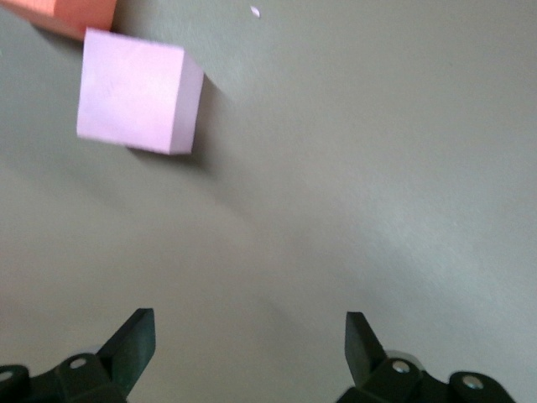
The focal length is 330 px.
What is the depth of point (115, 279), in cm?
28.1
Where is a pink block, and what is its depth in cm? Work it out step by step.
Position in the image: (140, 91)
Endpoints: (82, 82), (198, 105)
Span in pixels = sqrt((198 - 82)^2 + (105 - 82)^2) = 118 px
True span ≈ 7.7 cm
Depth = focal length * true span / span in pixels = 330 * 7.7 / 118 = 21.5 cm
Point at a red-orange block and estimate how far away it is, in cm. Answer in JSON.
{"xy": [65, 17], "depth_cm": 19.7}
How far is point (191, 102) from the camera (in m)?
0.236
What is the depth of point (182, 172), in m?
0.266
